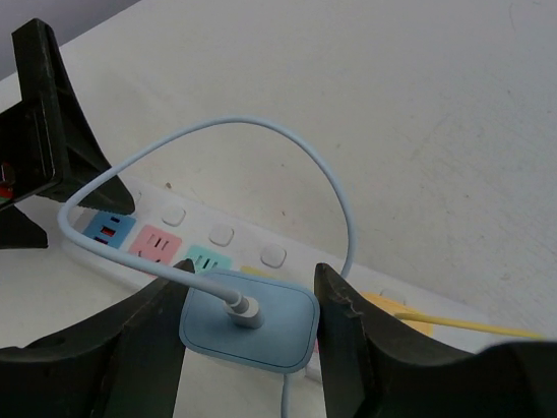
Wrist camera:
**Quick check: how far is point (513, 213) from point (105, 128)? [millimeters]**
371 mm

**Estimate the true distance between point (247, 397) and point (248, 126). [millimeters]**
233 mm

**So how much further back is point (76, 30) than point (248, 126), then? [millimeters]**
128 mm

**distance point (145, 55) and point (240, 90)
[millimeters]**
124 mm

